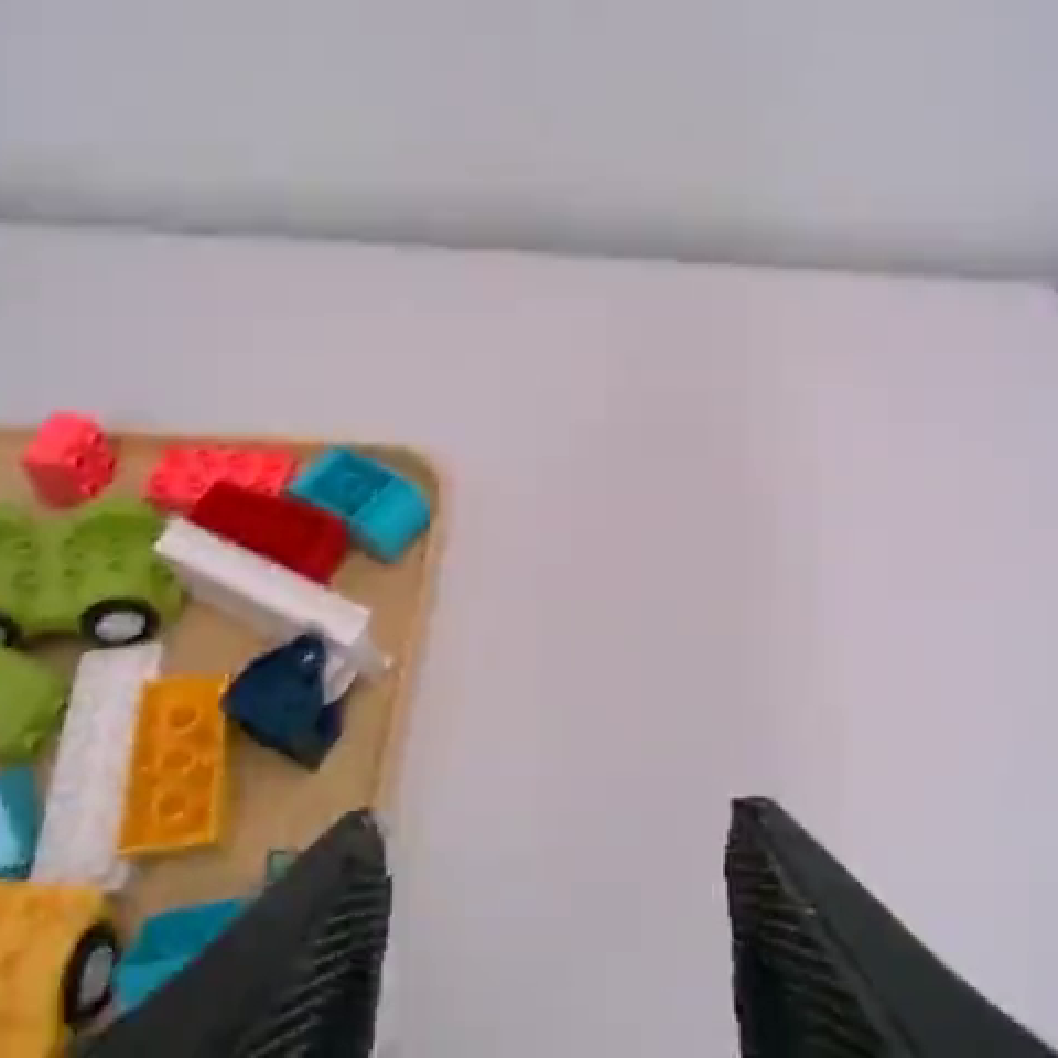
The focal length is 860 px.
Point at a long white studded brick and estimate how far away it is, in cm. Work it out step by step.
Position in the image: (254, 589)
Edges: (158, 544), (380, 652)
Apparent size = √((380 − 158)² + (652 − 544)²) = 247 px
Real size ≈ 9.8 cm
Distance from the camera = focal length × real size / apparent size = 860 × 9.8 / 247 = 34.1 cm
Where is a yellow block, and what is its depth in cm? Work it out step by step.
Position in the image: (175, 792)
Edges: (170, 849), (177, 677)
Apparent size = √((177 − 170)² + (849 − 677)²) = 172 px
Real size ≈ 6.3 cm
Distance from the camera = focal length × real size / apparent size = 860 × 6.3 / 172 = 31.5 cm
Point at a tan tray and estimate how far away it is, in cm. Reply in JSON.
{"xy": [283, 805], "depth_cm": 30.9}
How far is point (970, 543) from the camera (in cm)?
38.5
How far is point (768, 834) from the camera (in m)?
0.08
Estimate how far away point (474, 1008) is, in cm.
27.0
